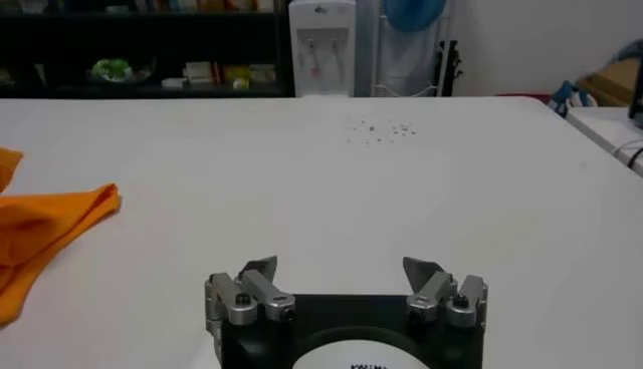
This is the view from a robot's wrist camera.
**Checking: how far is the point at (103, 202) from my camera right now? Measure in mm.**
409 millimeters.

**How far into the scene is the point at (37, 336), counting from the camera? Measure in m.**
0.267 meters.

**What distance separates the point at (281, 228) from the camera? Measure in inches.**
14.3 inches.

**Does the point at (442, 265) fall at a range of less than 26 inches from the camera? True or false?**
True.

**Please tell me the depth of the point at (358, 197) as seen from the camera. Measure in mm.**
408 millimeters.

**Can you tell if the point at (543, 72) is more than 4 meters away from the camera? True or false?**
False.

